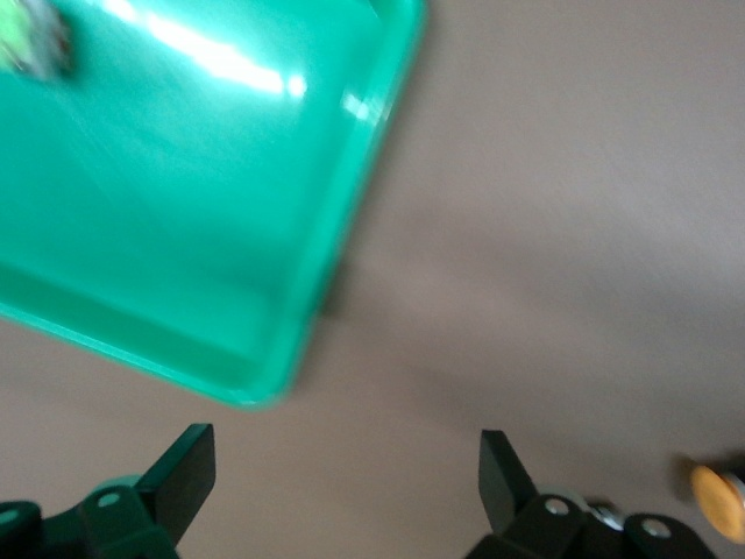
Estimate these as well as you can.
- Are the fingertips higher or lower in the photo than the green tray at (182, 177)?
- lower
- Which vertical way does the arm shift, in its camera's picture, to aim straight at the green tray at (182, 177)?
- up
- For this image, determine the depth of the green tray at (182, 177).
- 252 mm
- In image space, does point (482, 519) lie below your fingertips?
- yes
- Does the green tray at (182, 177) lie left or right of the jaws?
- left
